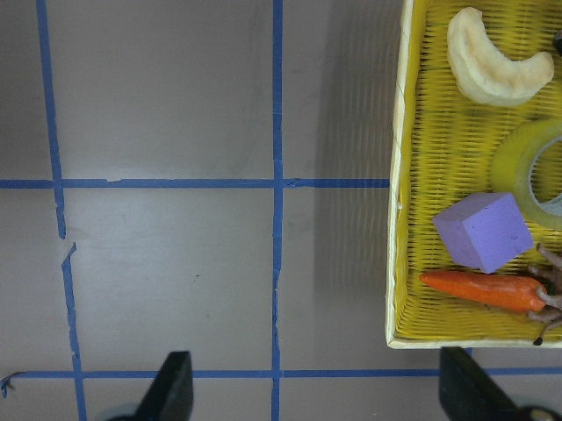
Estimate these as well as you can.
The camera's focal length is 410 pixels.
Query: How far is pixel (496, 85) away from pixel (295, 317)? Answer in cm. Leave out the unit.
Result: 32.8
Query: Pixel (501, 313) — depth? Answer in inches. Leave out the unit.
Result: 18.0
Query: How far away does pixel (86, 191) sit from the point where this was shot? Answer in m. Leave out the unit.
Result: 0.454
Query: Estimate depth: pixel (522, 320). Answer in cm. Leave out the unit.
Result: 44.7
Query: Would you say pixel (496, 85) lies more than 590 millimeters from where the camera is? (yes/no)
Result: No
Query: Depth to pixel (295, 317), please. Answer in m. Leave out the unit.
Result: 0.489
